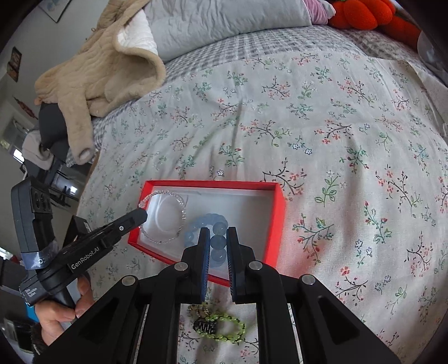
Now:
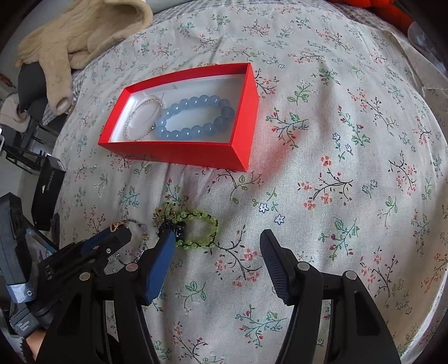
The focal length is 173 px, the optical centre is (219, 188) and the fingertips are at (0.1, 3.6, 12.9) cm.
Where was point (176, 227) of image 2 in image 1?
[209, 326]
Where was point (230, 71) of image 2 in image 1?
[257, 187]
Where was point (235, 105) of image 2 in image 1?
[265, 232]
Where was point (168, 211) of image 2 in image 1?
[201, 307]
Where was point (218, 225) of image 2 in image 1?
[244, 327]
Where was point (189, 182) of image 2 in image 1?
[219, 288]
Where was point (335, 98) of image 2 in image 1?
[363, 192]
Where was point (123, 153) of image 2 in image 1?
[152, 254]
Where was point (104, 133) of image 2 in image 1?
[132, 233]
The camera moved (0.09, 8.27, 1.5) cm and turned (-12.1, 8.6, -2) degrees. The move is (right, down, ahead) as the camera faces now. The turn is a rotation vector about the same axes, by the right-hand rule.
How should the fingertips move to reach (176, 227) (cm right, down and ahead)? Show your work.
Match in image 1: (209, 326)
Lens distortion: too large to triangulate
Estimated depth ~ 15.9 cm
Right of the camera = (x - centre x) * depth / focal length = (176 - 219) * 15.9 / 173 = -4.0 cm
Down from the camera = (y - centre y) * depth / focal length = (227 - 188) * 15.9 / 173 = 3.6 cm
From the fingertips = (right, down, depth) - fingertips = (-4.0, 3.6, 15.9) - (0.1, 3.6, 12.9) = (-4.1, 0.0, 3.0) cm
Would the fingertips close on that exact spot? no
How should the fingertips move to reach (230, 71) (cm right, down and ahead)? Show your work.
Match in image 1: (257, 187)
Lens distortion: too large to triangulate
Estimated depth ~ 14.2 cm
Right of the camera ~ 1.1 cm
Down from the camera ~ -11.6 cm
From the fingertips = (right, down, depth) - fingertips = (1.1, -11.6, 14.2) - (0.1, 3.6, 12.9) = (1.0, -15.2, 1.3) cm
Would the fingertips close on that exact spot? no
